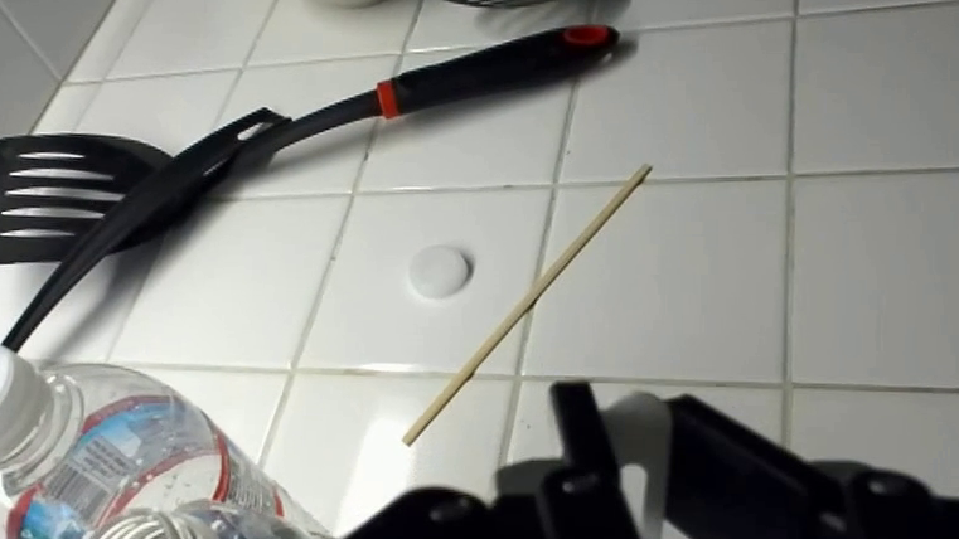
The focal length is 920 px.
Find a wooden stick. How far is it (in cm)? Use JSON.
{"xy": [623, 194], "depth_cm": 44.5}
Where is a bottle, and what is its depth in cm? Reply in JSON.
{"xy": [74, 442], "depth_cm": 22.2}
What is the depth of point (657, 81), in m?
0.484
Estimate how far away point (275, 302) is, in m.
0.472
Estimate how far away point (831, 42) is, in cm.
46.5
